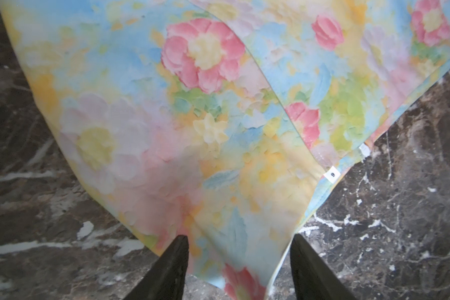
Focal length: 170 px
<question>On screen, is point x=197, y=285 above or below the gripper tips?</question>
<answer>Below</answer>
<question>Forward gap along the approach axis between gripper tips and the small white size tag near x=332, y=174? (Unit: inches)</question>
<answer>Approx. 2.0 inches</answer>
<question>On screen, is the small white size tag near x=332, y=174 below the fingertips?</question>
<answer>No</answer>
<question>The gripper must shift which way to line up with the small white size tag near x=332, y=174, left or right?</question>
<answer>Right</answer>
